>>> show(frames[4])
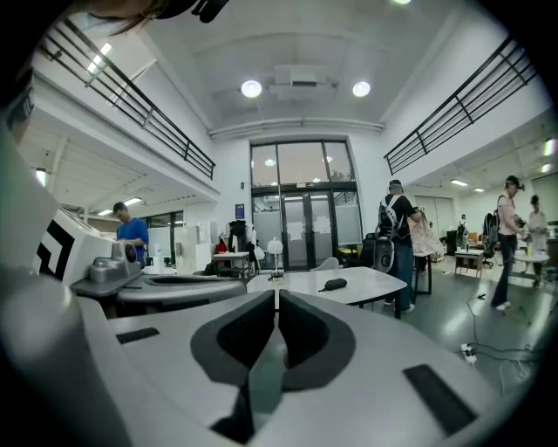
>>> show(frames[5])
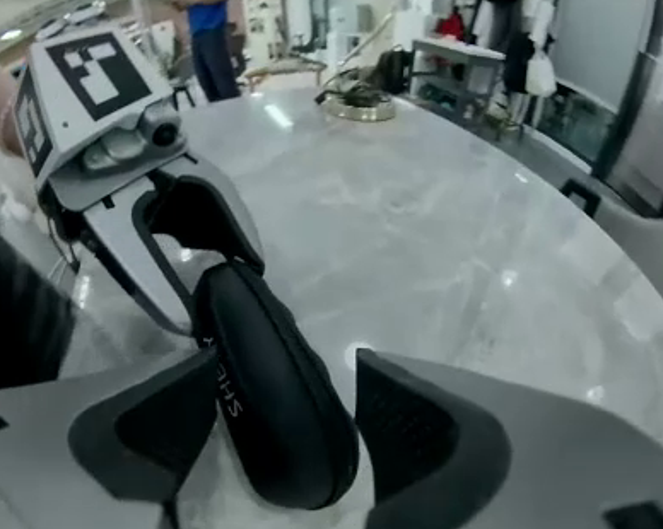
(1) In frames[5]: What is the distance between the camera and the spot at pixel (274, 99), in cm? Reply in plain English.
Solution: I'd say 55 centimetres.
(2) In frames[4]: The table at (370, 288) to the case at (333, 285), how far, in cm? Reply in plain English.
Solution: Roughly 25 centimetres.
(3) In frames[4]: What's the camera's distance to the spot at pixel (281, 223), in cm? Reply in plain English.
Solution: 403 centimetres from the camera.
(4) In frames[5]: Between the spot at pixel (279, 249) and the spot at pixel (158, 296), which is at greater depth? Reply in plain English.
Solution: The farther one is the spot at pixel (279, 249).
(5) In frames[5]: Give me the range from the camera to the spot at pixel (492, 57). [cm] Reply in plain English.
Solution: Maybe 143 centimetres.
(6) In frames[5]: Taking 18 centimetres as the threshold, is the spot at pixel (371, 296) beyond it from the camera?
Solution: yes
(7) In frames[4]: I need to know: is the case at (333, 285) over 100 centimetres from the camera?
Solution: no
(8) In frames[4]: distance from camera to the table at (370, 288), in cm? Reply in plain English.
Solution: Its depth is about 71 centimetres.
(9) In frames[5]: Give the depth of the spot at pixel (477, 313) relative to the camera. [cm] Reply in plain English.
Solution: Depth: 22 centimetres.
